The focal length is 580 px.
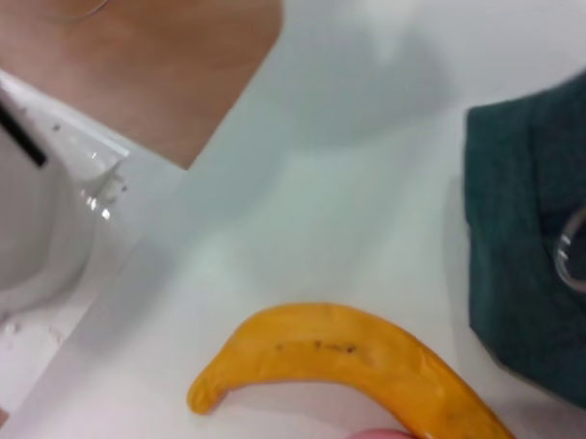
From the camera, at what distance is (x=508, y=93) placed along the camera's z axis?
0.35 m

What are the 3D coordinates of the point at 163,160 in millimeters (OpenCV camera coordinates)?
(-182, -83, 824)

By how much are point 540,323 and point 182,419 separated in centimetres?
17.5

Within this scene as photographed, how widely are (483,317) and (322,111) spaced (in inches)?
5.76

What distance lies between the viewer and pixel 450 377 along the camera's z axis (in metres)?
0.27

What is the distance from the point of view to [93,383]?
0.958 feet

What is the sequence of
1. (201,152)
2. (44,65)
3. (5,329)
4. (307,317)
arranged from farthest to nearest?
1. (44,65)
2. (5,329)
3. (201,152)
4. (307,317)

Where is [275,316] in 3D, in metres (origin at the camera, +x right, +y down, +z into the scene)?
(-0.009, 0.047, 0.284)

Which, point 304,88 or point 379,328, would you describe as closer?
point 379,328

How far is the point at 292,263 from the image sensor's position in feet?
1.04

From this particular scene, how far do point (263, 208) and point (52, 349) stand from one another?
1.725 feet

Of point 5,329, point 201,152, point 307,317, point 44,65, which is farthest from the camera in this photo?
point 44,65

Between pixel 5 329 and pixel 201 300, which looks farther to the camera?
pixel 5 329

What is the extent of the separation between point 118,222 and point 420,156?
541mm

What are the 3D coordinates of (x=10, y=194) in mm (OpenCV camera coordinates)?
(-285, -25, 597)

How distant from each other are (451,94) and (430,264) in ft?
0.35

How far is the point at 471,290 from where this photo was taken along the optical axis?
306mm

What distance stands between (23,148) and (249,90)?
366mm

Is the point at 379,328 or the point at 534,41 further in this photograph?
the point at 534,41

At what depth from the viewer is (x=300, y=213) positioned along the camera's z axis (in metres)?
0.32

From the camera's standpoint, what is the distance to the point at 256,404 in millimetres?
294

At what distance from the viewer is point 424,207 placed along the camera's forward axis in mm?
330

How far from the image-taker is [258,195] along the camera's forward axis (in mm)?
325
